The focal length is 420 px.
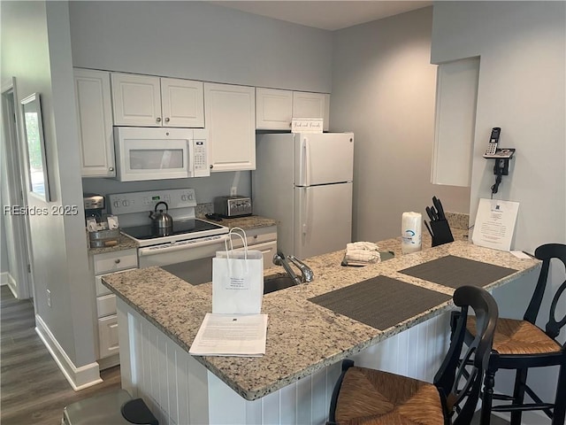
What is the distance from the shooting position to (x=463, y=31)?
2439 mm

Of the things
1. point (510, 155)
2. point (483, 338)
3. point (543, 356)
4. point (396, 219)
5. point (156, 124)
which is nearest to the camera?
point (483, 338)

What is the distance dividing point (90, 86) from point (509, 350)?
2917mm

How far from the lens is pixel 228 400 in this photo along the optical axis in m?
1.27

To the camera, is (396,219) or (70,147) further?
(396,219)

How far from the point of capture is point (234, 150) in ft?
12.1

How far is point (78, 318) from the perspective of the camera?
8.97 feet

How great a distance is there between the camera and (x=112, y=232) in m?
2.95

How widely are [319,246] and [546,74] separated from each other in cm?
224

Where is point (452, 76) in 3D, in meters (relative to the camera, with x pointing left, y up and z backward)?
(-1.05, 0.84, -2.61)

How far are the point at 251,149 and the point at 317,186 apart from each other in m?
0.68

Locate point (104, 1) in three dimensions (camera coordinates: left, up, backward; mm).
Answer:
(1233, 1460, -2922)

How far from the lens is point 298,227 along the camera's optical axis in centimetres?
374

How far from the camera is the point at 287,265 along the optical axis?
6.46ft

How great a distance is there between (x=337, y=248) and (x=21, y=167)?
2.83 m

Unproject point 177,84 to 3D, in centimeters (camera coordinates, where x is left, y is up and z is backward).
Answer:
(83, 100, -330)

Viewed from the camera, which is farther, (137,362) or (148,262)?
(148,262)

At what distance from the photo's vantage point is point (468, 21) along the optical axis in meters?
2.41

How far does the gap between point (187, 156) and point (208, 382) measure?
2.39 m

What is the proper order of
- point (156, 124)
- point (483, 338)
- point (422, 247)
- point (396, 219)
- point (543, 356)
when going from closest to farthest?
point (483, 338) → point (543, 356) → point (422, 247) → point (156, 124) → point (396, 219)

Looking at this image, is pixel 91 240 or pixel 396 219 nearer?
pixel 91 240

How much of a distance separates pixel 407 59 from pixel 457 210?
1342 millimetres

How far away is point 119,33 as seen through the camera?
9.87ft
